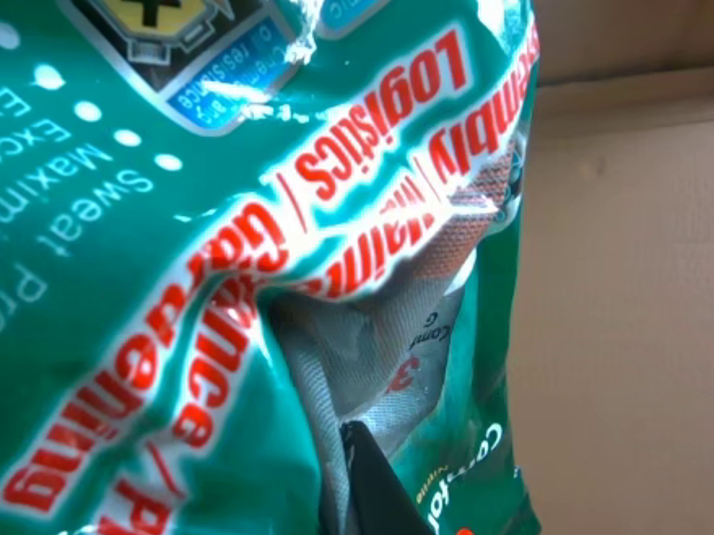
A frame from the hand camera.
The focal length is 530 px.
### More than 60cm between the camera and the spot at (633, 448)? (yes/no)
no

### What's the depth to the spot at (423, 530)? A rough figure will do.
6cm

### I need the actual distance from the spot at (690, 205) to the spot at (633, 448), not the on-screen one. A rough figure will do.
21cm

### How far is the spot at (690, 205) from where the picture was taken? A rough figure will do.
47cm

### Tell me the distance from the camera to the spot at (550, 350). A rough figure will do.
48cm

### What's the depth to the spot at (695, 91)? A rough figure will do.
49cm

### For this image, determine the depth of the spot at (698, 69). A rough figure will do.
49cm

